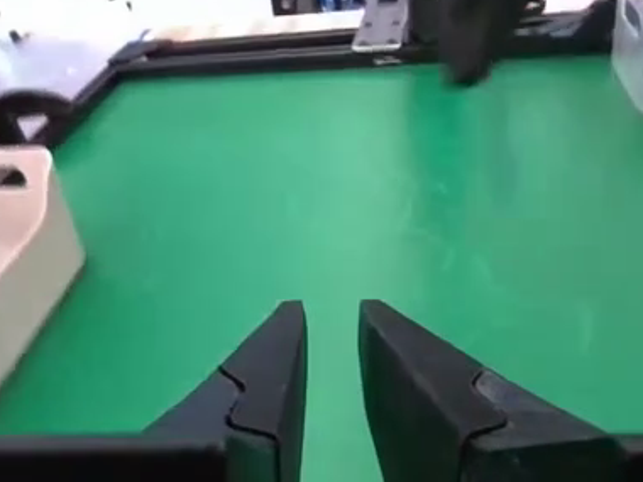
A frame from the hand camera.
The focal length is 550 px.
depth at the surface at column 276, row 247: 37.3 centimetres
camera depth of the surface at column 258, row 4: 310.4 centimetres
depth at the surface at column 474, row 300: 31.9 centimetres
the surface at column 613, row 144 distance from lens: 42.1 centimetres
the surface at column 276, row 247 to the surface at column 533, row 183 straight line: 18.7 centimetres
the surface at column 430, row 371 vs the surface at column 7, row 239 farther: The surface at column 7, row 239
